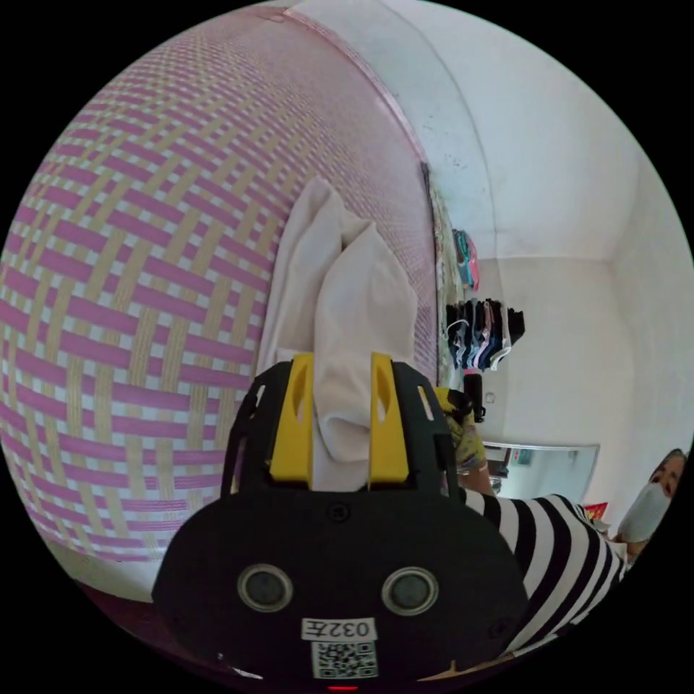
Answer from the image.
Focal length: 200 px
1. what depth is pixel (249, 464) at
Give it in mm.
61
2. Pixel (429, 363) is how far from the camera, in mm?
683
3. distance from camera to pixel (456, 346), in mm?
848
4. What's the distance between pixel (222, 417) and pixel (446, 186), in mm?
1795
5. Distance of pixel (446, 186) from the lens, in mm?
1092
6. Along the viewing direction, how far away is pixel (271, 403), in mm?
83
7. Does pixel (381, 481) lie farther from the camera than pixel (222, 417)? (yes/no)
No
